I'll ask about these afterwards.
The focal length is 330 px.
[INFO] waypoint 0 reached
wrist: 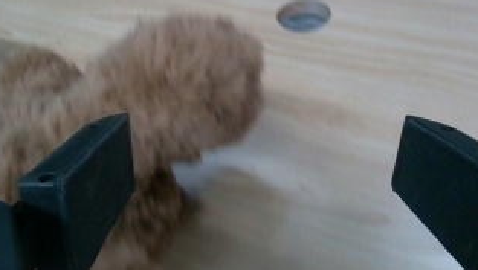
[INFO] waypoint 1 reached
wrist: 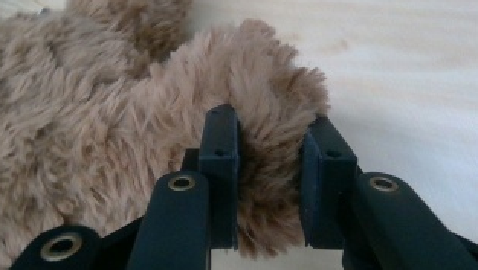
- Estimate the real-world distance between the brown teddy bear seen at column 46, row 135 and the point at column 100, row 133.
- Approx. 3.5 centimeters.
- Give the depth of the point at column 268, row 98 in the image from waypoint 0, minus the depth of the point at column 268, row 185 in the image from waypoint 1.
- 16.0 centimeters.
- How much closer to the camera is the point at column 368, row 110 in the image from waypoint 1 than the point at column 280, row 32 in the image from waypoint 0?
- 10.5 centimeters.
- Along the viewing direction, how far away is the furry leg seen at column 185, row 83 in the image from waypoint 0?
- Approx. 17.7 centimeters.
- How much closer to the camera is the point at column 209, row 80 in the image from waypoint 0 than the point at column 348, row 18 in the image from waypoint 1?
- 4.8 centimeters.
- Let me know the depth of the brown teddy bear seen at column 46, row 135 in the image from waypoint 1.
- Approx. 14.8 centimeters.
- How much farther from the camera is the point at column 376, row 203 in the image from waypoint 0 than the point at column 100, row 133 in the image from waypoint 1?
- 7.0 centimeters.
